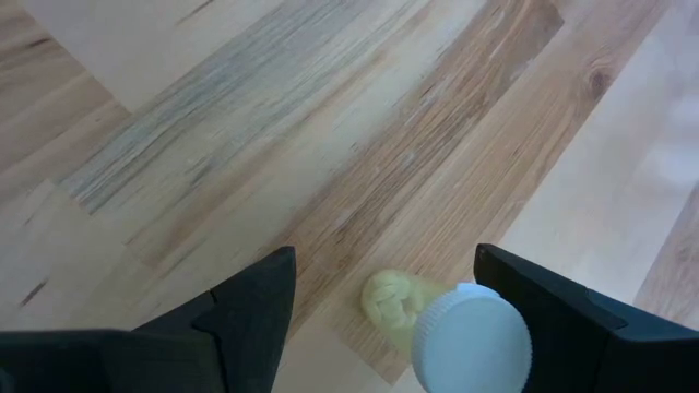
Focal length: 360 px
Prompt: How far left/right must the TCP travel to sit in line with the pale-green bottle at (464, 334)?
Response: right: 1.0 cm

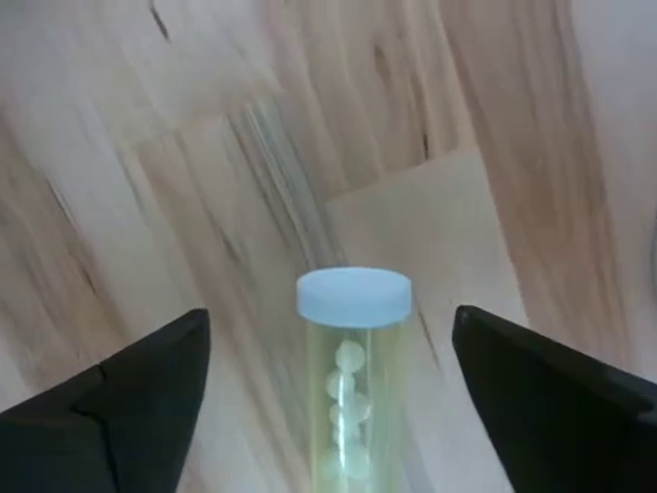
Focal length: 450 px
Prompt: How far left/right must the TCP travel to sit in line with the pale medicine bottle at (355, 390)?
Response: right: 0.8 cm

